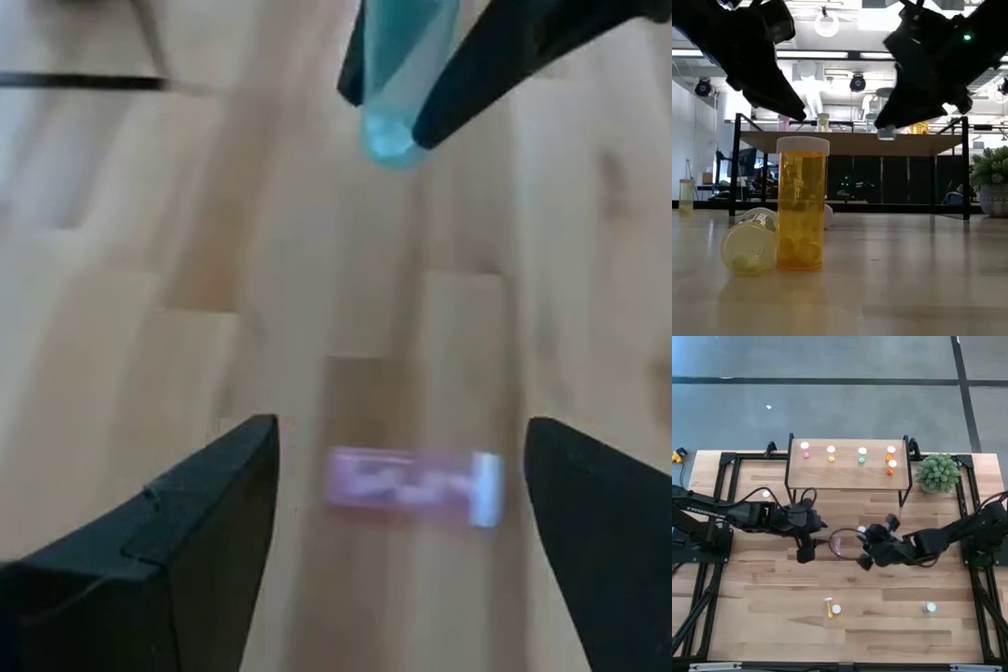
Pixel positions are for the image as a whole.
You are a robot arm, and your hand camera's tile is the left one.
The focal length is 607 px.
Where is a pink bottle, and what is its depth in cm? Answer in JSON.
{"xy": [409, 482], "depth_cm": 24.2}
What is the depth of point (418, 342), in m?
0.275
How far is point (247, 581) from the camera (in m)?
0.084
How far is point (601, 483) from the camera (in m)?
0.081
